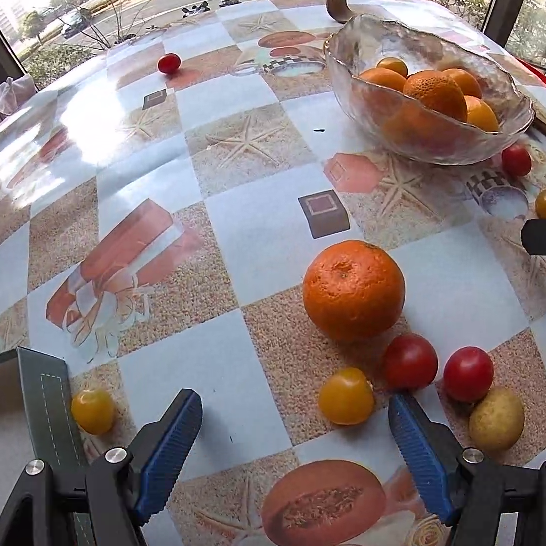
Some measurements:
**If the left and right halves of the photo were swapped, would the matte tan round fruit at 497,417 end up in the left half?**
yes

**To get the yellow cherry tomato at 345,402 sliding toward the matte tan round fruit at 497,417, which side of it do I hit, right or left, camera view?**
left

